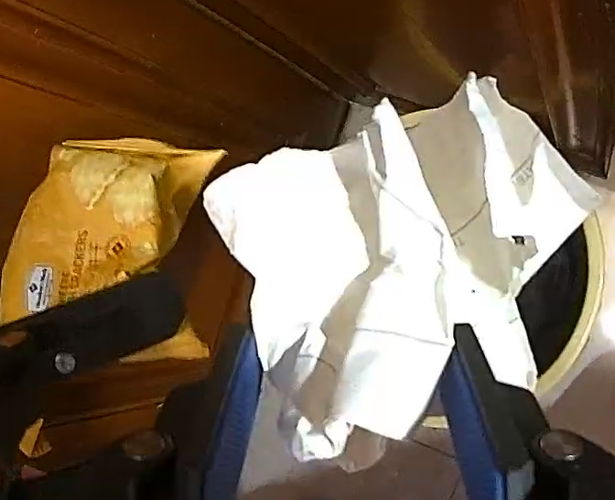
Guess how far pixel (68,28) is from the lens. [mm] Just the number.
310
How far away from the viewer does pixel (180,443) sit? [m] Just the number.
0.085
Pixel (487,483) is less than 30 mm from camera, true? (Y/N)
N
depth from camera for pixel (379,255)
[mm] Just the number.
115
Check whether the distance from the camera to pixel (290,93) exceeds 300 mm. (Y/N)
Y
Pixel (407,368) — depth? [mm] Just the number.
105
